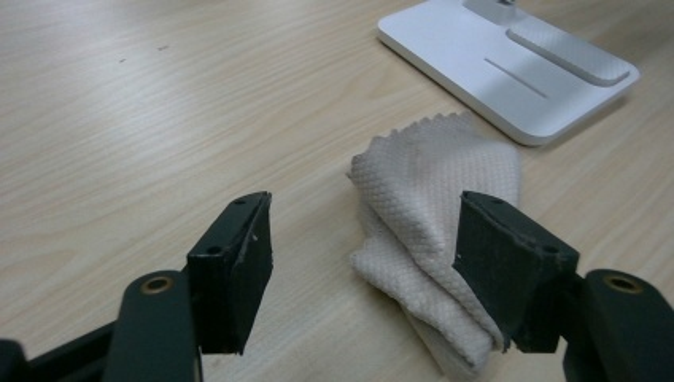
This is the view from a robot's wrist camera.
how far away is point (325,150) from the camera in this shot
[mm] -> It's 219 mm away.
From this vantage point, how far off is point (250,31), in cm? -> Roughly 30.5 cm.
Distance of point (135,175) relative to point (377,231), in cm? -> My estimate is 14.4 cm.
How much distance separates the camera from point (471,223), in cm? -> Roughly 9.2 cm from the viewpoint.
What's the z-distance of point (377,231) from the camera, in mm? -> Somewhere near 170 mm.
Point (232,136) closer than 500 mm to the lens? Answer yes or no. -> Yes.
